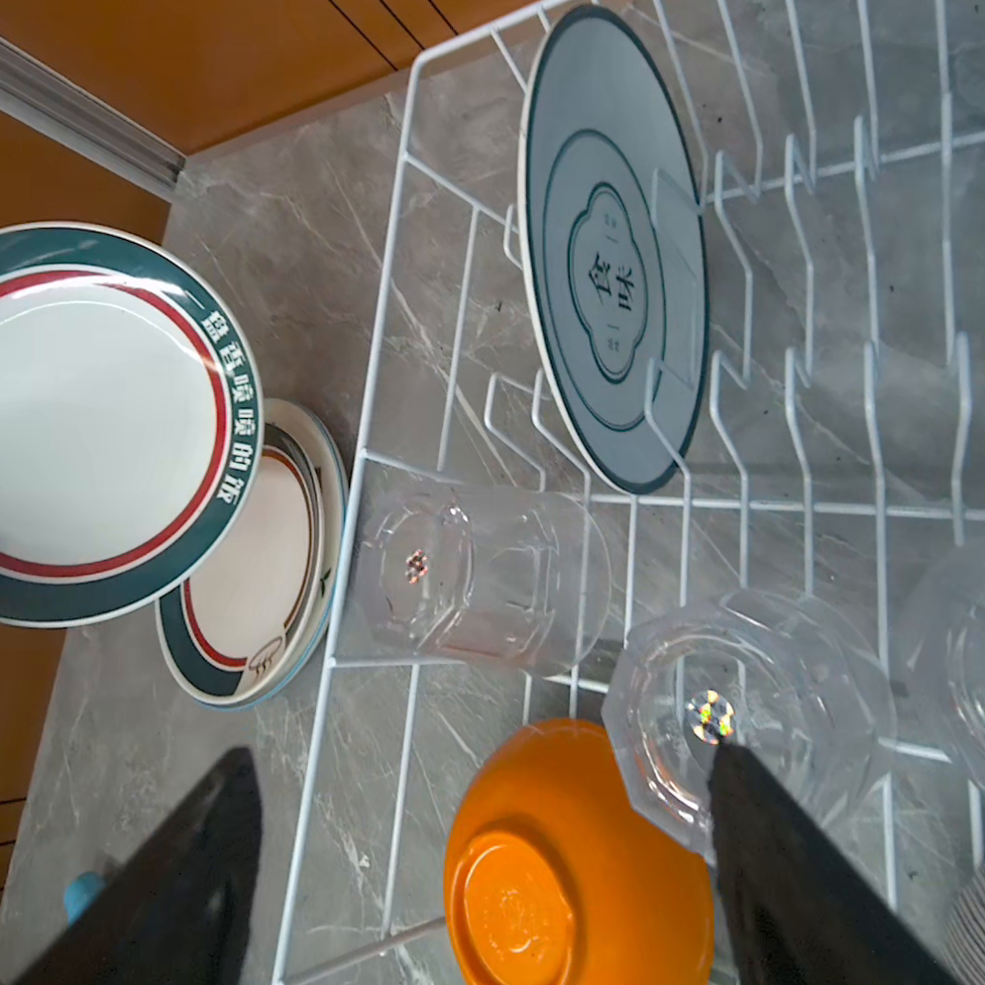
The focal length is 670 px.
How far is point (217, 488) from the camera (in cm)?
37.6
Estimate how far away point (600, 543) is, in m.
0.35
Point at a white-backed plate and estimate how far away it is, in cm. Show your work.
Position in the image: (245, 618)
Edge pixels: (196, 698), (334, 447)
Span in the image = √((334 - 196)² + (698 - 447)²) = 286 px
Actual span ≈ 18.6 cm
Depth = focal length × actual span / span in the image = 670 × 18.6 / 286 = 43.6 cm
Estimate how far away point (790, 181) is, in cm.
33.8
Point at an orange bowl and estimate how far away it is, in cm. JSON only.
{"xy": [576, 891], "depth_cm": 24.0}
